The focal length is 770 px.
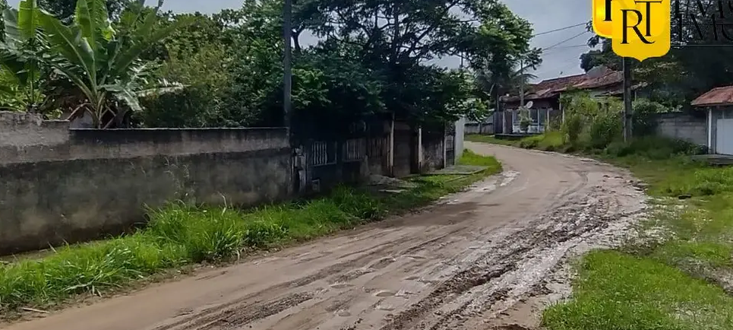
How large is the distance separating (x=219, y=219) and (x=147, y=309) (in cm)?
363

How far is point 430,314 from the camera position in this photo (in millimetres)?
7627

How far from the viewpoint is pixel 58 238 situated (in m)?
10.7

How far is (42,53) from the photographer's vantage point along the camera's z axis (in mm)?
12066

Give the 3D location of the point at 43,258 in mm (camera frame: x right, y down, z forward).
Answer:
(-4159, 1198, 9662)

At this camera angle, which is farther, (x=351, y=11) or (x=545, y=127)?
(x=545, y=127)

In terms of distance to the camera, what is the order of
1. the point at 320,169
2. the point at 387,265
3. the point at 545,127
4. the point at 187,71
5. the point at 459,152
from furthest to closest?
the point at 545,127, the point at 459,152, the point at 320,169, the point at 187,71, the point at 387,265

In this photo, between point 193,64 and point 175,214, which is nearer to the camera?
point 175,214

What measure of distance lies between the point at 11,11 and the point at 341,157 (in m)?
8.17

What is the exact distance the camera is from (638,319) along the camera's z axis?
6.73 meters

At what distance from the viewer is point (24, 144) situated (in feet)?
33.6

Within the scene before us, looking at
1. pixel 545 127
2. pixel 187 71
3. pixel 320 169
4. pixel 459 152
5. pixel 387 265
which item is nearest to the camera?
pixel 387 265

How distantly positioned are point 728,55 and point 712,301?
88.8ft

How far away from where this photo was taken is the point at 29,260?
9.25m

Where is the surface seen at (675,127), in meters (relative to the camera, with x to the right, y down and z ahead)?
(11.88, -1.44, 30.43)

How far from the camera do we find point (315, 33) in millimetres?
17809

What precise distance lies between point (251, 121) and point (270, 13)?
3121mm

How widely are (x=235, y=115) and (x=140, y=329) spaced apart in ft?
29.0

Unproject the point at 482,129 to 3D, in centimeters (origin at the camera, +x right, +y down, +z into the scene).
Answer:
(834, -254, 5613)

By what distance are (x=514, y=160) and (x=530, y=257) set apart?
20186 millimetres

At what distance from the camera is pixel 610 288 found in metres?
8.12

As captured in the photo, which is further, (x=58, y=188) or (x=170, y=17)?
(x=170, y=17)

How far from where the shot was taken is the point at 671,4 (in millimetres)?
11472
